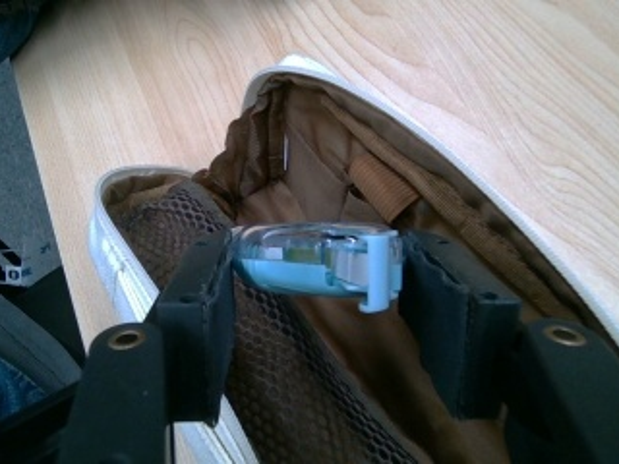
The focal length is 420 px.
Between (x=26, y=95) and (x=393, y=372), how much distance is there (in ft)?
1.011

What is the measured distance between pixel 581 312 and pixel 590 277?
6.03 inches

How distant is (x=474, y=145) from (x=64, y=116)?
0.268 meters

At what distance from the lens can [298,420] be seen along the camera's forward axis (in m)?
0.141

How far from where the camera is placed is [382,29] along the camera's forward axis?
288 millimetres

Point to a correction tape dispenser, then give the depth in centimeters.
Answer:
(318, 261), 8.7 centimeters

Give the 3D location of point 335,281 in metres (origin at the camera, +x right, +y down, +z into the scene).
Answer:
(0.005, 0.010, 0.087)

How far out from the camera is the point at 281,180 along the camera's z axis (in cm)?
23.2

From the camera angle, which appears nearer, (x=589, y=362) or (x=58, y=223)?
(x=589, y=362)

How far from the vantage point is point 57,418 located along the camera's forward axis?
0.200 feet

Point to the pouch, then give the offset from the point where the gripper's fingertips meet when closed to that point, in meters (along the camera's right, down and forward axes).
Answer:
[453,207], offset (0.041, -0.014, 0.016)

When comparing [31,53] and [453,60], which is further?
[31,53]

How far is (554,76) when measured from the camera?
26.5cm

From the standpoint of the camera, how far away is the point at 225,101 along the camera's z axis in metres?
0.274

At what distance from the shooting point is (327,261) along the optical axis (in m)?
0.087

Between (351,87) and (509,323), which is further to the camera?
(351,87)

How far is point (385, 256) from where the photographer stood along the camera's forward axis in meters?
0.085

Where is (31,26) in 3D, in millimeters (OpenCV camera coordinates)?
(-211, -157, 304)

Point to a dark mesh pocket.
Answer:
[279,385]

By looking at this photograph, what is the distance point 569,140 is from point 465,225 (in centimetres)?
16.6
